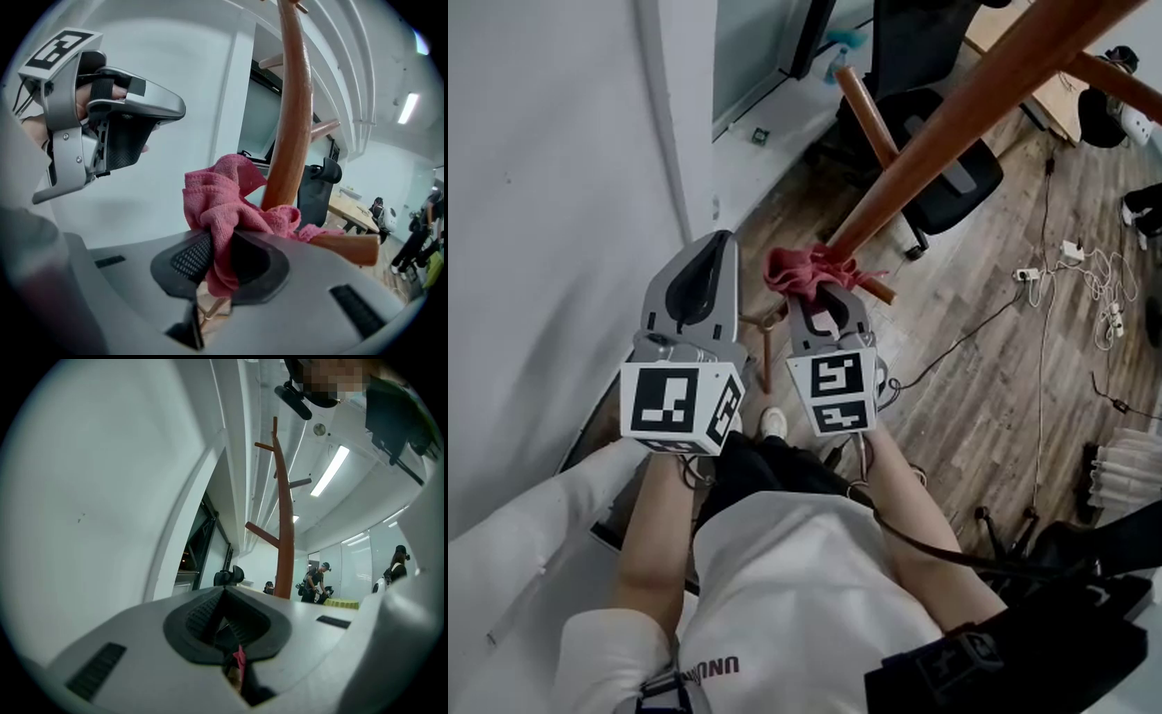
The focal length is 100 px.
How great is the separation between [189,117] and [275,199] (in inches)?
14.16

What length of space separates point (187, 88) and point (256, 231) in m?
0.43

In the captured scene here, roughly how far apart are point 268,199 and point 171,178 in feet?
1.13

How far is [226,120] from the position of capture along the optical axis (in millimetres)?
347

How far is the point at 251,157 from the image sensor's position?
3.940ft

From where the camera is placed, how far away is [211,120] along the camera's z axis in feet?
1.17

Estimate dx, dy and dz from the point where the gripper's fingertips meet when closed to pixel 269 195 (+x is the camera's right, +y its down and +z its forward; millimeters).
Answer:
(62, -30, 8)

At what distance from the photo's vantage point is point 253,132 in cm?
100.6

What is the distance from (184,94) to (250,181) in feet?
1.23

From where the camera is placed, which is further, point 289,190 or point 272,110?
point 272,110

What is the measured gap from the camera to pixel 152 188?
343 millimetres

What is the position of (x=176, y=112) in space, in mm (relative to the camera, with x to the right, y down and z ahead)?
(-51, -73, 104)

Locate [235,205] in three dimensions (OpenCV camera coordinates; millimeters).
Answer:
(13, 28, 97)

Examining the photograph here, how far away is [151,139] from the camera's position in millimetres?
297

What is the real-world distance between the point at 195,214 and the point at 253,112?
41.19 inches

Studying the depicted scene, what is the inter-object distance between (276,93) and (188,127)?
3.288 ft

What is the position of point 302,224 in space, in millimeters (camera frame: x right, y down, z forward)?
(593, 353, 615)

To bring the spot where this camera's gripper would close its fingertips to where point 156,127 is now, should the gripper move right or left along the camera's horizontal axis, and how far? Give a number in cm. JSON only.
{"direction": "left", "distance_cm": 7.8}

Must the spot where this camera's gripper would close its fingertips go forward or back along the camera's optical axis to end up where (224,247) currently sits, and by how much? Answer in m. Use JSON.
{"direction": "back", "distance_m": 0.019}

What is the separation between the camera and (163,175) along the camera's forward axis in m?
0.35

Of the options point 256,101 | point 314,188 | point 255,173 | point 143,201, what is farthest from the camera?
point 256,101

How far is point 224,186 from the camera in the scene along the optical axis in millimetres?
106

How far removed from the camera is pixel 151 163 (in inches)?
12.56

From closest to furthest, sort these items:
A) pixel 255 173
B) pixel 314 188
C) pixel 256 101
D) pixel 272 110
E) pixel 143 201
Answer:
1. pixel 255 173
2. pixel 143 201
3. pixel 314 188
4. pixel 256 101
5. pixel 272 110

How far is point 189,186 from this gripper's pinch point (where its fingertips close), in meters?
0.05

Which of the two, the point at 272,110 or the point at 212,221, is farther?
the point at 272,110
